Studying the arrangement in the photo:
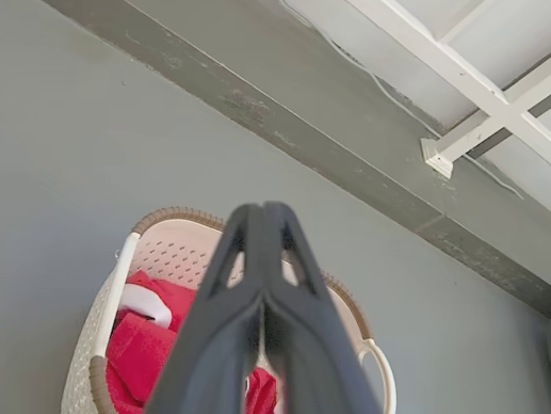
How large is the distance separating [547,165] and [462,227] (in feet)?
1.563

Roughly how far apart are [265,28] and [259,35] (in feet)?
0.127

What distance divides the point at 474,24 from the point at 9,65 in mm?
935

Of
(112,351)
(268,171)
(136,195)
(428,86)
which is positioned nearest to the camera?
(112,351)

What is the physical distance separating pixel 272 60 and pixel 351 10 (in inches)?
12.04

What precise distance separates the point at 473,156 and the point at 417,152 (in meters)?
0.277

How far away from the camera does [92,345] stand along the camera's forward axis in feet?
1.221

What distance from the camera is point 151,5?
743 millimetres

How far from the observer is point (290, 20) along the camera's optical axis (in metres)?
1.019

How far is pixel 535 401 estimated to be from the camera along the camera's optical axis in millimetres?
998

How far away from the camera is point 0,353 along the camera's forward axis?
456mm

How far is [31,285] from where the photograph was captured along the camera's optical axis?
504 mm

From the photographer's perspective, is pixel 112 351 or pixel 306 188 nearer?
pixel 112 351

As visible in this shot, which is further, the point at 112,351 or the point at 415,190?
the point at 415,190

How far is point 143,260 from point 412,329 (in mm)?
512

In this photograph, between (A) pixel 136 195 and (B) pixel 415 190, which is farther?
(B) pixel 415 190

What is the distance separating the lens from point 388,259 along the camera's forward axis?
3.062 ft

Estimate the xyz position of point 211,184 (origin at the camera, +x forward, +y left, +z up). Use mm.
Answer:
(742, 91, 33)

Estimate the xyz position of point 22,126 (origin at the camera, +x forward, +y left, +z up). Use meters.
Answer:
(0.590, 0.295, 0.094)

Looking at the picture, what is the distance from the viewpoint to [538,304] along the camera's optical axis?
120.6cm

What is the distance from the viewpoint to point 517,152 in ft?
4.336

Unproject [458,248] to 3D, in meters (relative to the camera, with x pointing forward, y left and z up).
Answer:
(1.071, -0.369, -0.082)

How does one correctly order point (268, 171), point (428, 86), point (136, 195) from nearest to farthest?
point (136, 195) < point (268, 171) < point (428, 86)
